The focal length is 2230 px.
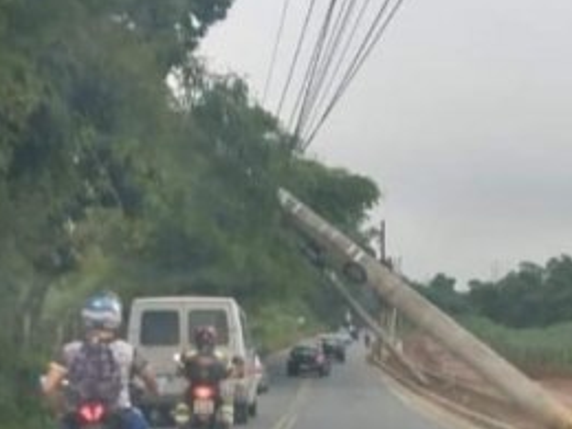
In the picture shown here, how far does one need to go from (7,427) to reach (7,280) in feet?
6.67

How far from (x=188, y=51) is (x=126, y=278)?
99.8 feet

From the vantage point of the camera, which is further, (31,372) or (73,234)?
(73,234)

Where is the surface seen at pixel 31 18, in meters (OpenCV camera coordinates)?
(-2.59, -2.00, 22.88)

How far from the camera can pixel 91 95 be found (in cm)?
2572

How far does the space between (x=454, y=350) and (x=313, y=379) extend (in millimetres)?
32767

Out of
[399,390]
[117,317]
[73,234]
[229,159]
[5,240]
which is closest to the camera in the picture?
[117,317]

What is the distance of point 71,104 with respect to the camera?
2559cm

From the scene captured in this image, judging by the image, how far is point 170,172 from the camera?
106ft

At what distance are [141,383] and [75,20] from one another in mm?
5272

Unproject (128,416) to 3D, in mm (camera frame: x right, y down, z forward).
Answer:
(-1286, 1657, 18430)

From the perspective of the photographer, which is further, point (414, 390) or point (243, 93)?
point (414, 390)

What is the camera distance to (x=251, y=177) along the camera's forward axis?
169ft

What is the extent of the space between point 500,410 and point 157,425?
1787 centimetres

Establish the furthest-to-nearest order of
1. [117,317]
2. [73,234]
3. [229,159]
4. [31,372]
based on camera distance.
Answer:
[229,159]
[73,234]
[31,372]
[117,317]

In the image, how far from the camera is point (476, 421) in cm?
4694

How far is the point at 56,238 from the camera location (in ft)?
124

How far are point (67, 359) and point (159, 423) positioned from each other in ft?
64.9

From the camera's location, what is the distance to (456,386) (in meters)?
71.9

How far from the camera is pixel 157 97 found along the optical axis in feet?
86.4

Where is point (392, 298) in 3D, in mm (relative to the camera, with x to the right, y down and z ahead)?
(2307, 1808, 48237)

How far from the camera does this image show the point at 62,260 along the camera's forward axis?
41690 millimetres

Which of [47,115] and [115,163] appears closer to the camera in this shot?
[47,115]
